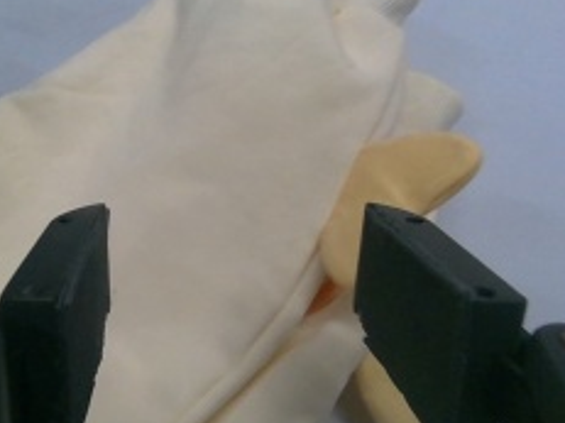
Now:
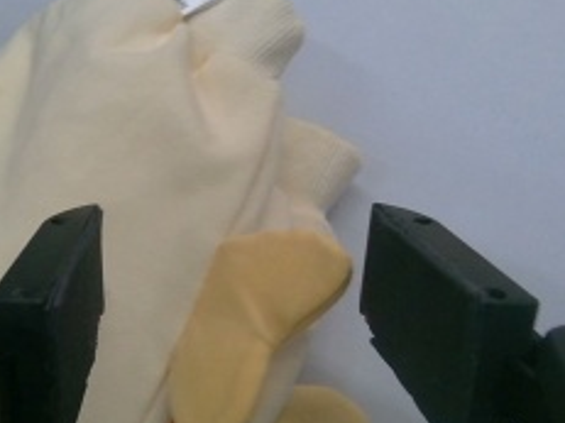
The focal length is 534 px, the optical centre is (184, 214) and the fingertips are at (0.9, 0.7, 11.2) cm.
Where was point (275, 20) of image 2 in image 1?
out of view
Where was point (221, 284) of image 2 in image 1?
[364, 177]
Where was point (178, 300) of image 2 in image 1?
[323, 193]
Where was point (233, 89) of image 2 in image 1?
[367, 31]
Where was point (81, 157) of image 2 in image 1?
[241, 79]
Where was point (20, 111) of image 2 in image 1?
[172, 51]
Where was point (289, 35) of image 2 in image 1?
out of view
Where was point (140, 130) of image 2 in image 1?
[292, 59]
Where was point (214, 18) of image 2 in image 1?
out of view
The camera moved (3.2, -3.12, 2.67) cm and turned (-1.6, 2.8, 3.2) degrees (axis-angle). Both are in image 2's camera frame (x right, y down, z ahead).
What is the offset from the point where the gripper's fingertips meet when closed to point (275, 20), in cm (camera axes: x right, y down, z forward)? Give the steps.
In image 1: out of view, so can't triangulate
Depth by eye ~ 15.2 cm
Right of the camera = (x - centre x) * depth / focal length = (275 - 184) * 15.2 / 534 = 2.6 cm
Down from the camera = (y - centre y) * depth / focal length = (20 - 214) * 15.2 / 534 = -5.5 cm
From the fingertips = (right, down, depth) - fingertips = (2.6, -5.5, 15.2) - (0.9, 0.7, 11.2) = (1.7, -6.2, 4.0) cm
Between the fingers? no
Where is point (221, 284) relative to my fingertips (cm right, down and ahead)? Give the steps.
In image 1: (364, 177)
Lens distortion: small
With the camera's turn undone = (364, 177) rotated by (1.6, -2.8, -3.2) degrees = (333, 153)
Parallax in y = 153 - 284 = -131 px
Pixels from centre = 153 - 214 = -61 px
Depth = (focal length * move down - pixels from centre * move ahead) / parallax = (534 * (-3.12) - (-61) * 2.67) / (-131) = (-1666.08 - (-162.87)) / (-131) = -1503.21 / (-131) = 11.5 cm
Right of the camera = (x - centre x) * depth / focal length = (221 - 184) * 11.5 / 534 = 0.8 cm
Down from the camera = (y - centre y) * depth / focal length = (284 - 214) * 11.5 / 534 = 1.5 cm
From the fingertips = (right, down, depth) - fingertips = (0.8, 1.5, 11.5) - (0.9, 0.7, 11.2) = (-0.1, 0.8, 0.3) cm
Between the fingers? yes
